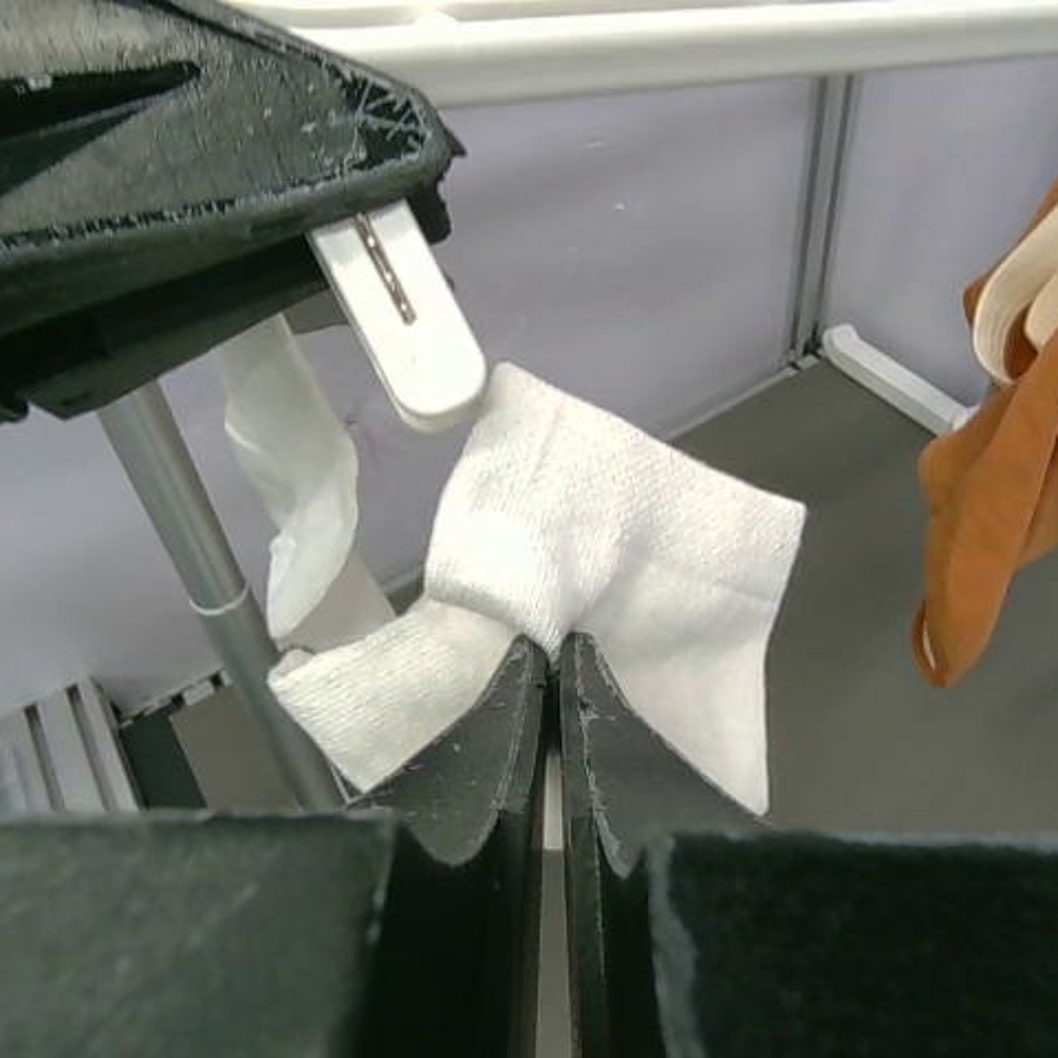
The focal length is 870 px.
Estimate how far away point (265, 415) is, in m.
0.19
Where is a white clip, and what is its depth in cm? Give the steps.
Pixel: (384, 274)
Edges: (355, 218), (459, 420)
Span in the image = √((459 − 355)² + (420 − 218)²) = 227 px
Physical span ≈ 3.4 cm
Distance = focal length × physical span / span in the image = 870 × 3.4 / 227 = 13.0 cm
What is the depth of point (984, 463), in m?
0.31
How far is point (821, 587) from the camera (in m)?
0.65
